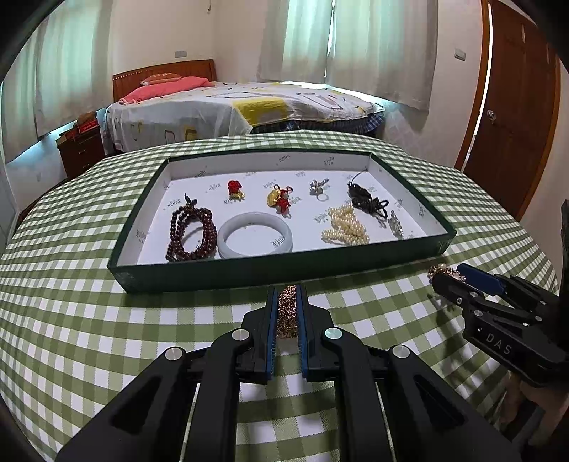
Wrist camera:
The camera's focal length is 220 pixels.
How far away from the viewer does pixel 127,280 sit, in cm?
13.2cm
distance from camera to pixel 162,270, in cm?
13.2cm
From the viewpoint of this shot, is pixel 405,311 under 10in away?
yes
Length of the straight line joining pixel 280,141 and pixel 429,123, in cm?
155.4cm
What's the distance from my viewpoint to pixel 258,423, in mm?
91mm
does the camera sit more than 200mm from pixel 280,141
yes
